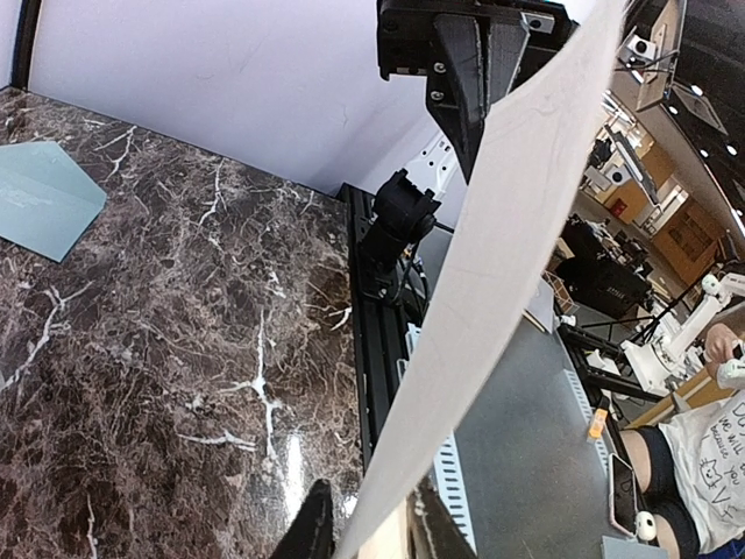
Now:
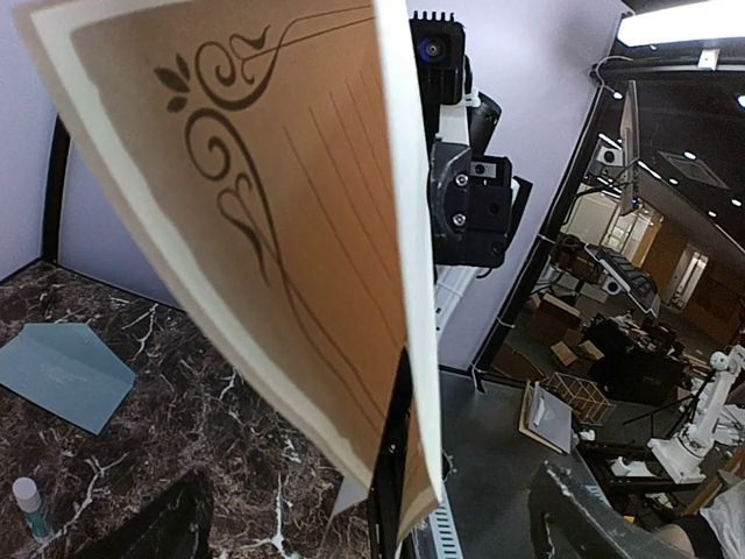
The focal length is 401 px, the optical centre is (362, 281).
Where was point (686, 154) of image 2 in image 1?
[693, 88]
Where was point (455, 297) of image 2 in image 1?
hidden
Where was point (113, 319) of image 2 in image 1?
[86, 140]
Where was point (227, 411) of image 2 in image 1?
[207, 237]
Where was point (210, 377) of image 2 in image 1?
[189, 201]
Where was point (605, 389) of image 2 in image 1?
[571, 289]
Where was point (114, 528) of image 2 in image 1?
[73, 370]
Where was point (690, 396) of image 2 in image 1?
[651, 317]
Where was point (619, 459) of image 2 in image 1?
[596, 351]
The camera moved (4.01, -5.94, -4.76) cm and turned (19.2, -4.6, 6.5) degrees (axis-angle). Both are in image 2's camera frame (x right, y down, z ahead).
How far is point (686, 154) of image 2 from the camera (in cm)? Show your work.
Same point in image 1: (693, 88)
Lens distortion: too large to triangulate
Estimated depth ≈ 338.4 cm
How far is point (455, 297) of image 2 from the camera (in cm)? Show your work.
Same point in image 1: hidden, so can't triangulate
Estimated depth ≈ 58.5 cm
